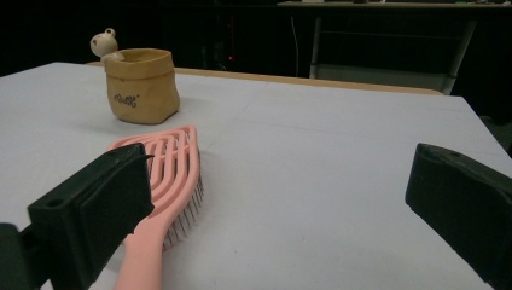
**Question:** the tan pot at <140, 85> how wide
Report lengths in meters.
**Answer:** Probably around 0.077 meters.

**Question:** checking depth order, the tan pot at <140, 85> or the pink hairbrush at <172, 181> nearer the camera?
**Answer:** It looks like the pink hairbrush is nearer.

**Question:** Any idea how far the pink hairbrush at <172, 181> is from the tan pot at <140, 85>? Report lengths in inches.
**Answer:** approx 6.4 inches

